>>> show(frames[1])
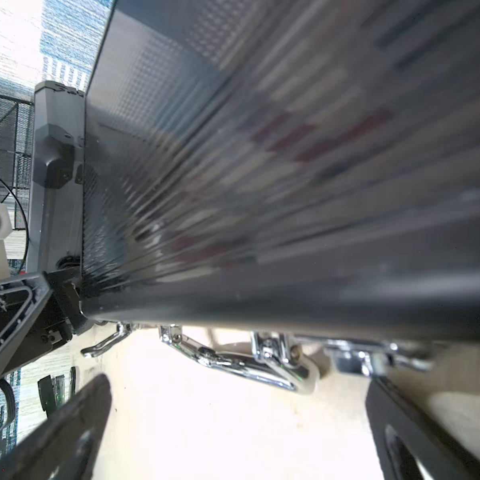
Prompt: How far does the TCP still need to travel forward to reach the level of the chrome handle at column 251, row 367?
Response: 37 mm.

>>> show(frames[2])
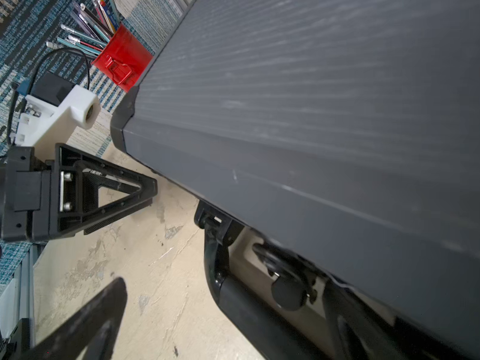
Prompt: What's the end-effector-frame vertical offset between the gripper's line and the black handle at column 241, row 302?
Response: Down by 41 mm.

